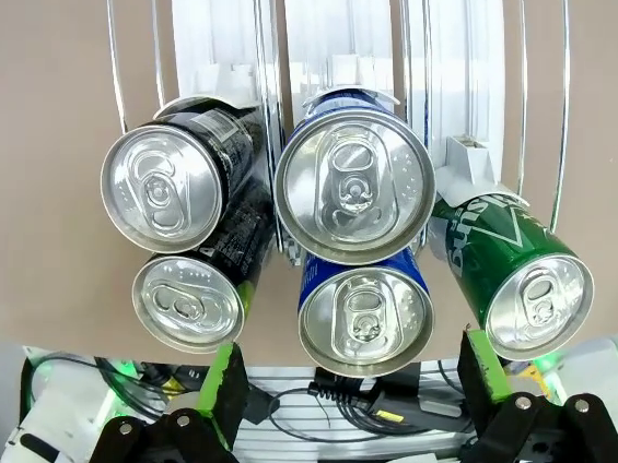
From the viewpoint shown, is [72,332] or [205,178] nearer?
[205,178]

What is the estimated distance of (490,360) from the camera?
0.114m

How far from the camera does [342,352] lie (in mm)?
150

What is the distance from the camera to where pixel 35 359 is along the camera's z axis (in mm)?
557

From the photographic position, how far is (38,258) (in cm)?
31.1

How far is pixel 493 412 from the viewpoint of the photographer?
9.6cm

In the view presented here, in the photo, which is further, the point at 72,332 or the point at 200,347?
the point at 72,332

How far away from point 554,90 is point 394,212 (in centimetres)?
20.3

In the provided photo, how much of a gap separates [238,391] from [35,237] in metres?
0.288

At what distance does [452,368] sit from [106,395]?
523mm

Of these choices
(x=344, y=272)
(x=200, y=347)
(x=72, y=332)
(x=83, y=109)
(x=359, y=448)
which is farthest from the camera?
(x=359, y=448)

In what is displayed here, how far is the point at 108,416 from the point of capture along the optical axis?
1.672ft

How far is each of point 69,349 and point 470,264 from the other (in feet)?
1.296

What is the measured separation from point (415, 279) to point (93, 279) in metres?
0.292

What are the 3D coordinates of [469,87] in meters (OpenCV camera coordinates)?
(0.103, -0.093, 0.230)

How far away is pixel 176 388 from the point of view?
0.524 meters

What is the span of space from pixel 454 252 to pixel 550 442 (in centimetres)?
11.3

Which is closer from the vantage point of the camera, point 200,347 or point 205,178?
point 205,178

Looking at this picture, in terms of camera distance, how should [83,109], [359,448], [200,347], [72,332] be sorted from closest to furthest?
1. [200,347]
2. [83,109]
3. [72,332]
4. [359,448]

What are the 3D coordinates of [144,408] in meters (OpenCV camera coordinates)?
(-0.261, 0.279, 0.546)

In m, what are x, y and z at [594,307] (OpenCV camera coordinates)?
(0.271, 0.072, 0.303)

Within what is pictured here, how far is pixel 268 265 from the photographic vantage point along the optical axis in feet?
0.980

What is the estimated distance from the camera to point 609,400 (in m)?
0.393
